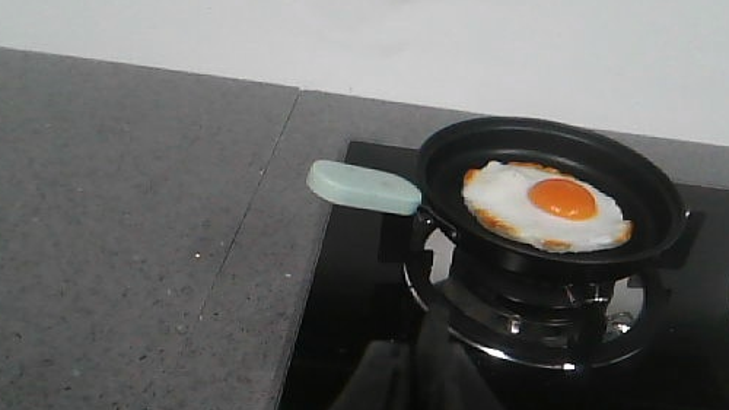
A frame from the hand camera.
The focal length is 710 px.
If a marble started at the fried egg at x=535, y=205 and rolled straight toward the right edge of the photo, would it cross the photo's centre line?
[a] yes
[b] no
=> b
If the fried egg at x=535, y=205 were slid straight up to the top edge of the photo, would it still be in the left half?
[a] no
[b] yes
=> a
